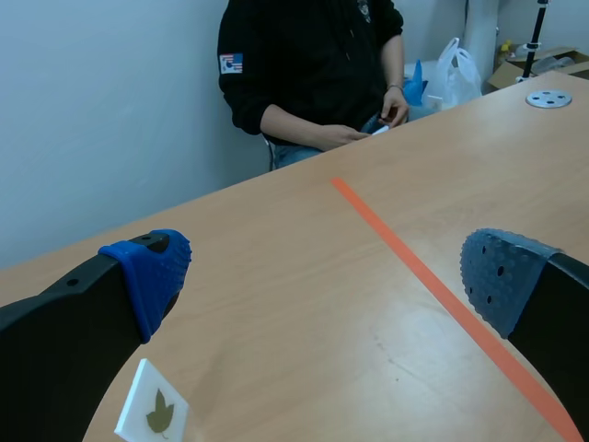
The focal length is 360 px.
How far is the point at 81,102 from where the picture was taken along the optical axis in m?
0.801

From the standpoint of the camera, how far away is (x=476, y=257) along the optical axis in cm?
10.5

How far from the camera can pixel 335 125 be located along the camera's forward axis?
35.71 inches

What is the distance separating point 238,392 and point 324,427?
94 mm

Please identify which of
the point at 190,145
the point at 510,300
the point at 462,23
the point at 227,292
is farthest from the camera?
the point at 462,23

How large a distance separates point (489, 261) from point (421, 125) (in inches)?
26.42

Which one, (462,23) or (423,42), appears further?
(423,42)

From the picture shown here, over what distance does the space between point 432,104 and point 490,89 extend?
78.3cm

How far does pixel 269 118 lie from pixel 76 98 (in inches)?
17.39

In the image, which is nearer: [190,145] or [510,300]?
[510,300]

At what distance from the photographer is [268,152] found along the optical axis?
46.72 inches

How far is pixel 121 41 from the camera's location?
80.0cm

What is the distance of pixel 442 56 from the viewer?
71.53 inches

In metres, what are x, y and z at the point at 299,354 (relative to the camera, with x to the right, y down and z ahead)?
(0.002, 0.136, 0.390)

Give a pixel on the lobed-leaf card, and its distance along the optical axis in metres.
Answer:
(152, 414), 0.309 metres

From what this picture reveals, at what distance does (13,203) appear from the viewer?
31.41 inches

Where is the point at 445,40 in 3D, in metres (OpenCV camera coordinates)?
(0.963, -1.221, 2.326)

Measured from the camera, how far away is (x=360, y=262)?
1.543 ft
